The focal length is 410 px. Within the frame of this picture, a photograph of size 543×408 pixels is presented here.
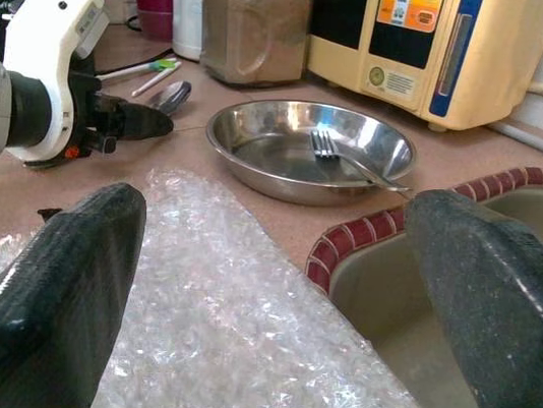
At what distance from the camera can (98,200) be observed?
81 millimetres

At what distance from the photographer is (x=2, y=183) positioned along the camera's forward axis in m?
0.274

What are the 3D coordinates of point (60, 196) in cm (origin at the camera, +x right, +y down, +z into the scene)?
(-14.4, -0.5, 26.8)

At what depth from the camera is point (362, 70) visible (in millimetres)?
437

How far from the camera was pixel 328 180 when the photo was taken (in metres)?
0.321

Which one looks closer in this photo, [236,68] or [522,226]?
[522,226]

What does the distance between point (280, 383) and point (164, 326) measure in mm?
49

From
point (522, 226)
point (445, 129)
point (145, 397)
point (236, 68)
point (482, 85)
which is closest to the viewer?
point (522, 226)

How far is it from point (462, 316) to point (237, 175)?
0.734 feet

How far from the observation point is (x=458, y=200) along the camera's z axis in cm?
8.7

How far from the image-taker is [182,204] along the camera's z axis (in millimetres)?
207

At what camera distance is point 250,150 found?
34.5cm

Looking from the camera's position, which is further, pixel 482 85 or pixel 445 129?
pixel 445 129

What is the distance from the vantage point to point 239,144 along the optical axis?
0.343 meters

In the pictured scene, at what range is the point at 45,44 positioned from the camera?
0.793 feet

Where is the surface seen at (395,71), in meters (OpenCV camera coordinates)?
(0.124, -0.134, 0.405)

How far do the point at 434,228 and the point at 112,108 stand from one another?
0.834ft

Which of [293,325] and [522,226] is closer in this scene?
[522,226]

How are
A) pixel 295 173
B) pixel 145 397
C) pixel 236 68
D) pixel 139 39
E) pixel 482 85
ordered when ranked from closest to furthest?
pixel 145 397 → pixel 295 173 → pixel 482 85 → pixel 236 68 → pixel 139 39

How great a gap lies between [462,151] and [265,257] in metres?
0.297

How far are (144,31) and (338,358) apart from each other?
666 millimetres

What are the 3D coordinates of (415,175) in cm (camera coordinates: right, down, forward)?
(12.2, -2.5, 34.7)

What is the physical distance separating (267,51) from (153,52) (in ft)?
0.754
